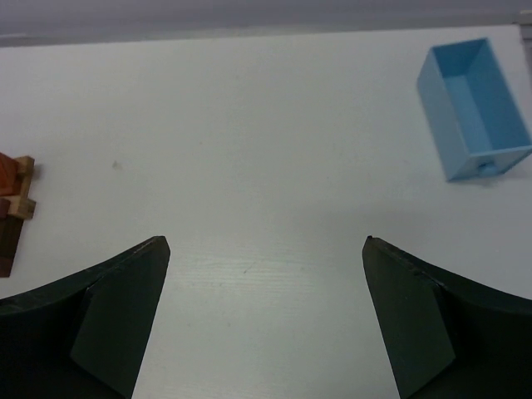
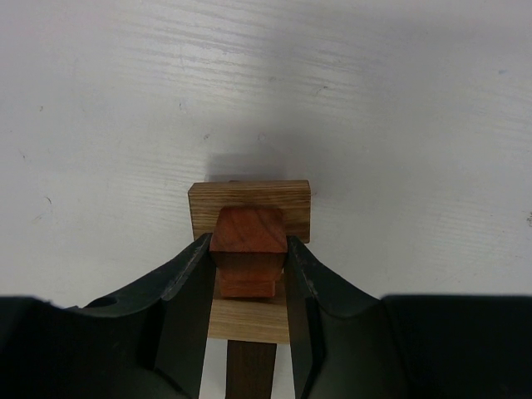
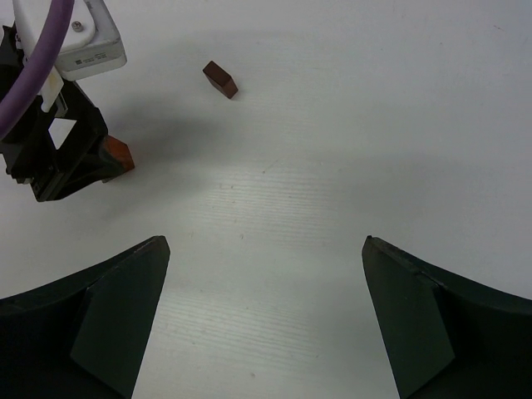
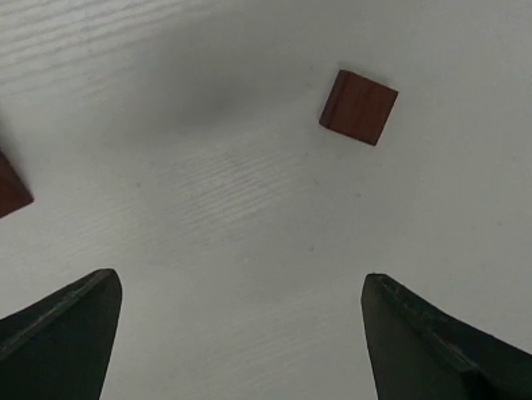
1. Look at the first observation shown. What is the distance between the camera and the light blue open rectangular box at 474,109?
Relative to the camera, the light blue open rectangular box at 474,109 sits at a depth of 18 inches.
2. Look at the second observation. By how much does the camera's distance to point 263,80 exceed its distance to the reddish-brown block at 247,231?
The depth gap between the reddish-brown block at 247,231 and the farther point 263,80 is 1 inch.
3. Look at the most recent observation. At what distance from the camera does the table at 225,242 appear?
Looking through the camera, the table at 225,242 is about 11 inches away.
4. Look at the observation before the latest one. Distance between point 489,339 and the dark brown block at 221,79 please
A straight line from point 489,339 to the dark brown block at 221,79 would be 12 inches long.
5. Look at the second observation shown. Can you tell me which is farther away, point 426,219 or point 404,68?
Seen from the camera, of point 426,219 and point 404,68 the further one is point 426,219.
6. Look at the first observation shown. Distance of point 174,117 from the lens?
Judging by eye, point 174,117 is 21 inches from the camera.
